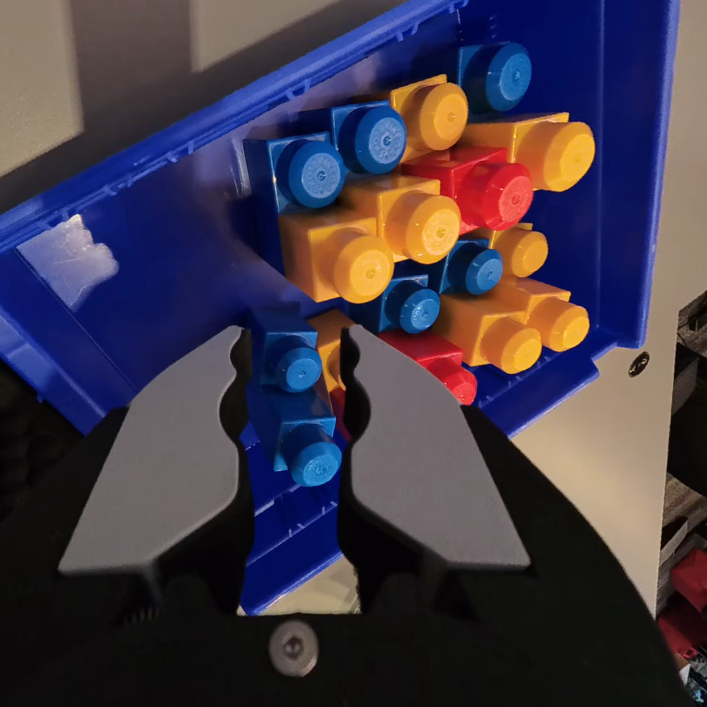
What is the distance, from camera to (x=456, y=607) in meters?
0.064

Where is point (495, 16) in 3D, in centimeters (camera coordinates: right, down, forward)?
(6.8, -16.8, 22.4)

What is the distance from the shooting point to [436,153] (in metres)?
0.220

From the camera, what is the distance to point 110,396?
7.82 inches

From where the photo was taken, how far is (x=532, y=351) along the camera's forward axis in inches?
9.30

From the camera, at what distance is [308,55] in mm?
121

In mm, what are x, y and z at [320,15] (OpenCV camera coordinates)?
(-18, -165, 206)

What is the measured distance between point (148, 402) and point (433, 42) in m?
0.250

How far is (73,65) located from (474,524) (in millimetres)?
226

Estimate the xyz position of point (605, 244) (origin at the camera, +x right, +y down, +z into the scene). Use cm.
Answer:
(13.6, -6.0, 25.5)

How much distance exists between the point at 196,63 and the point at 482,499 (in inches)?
8.56

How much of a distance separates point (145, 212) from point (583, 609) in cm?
22.3

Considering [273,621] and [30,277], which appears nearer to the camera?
[273,621]

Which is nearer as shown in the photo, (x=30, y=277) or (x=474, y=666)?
(x=474, y=666)

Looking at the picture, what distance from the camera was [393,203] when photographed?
7.09 inches

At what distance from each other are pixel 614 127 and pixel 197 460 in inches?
9.42

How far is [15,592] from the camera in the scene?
0.175ft

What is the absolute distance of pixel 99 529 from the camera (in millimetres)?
63

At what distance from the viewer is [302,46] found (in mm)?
208

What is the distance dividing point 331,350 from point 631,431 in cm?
58.0
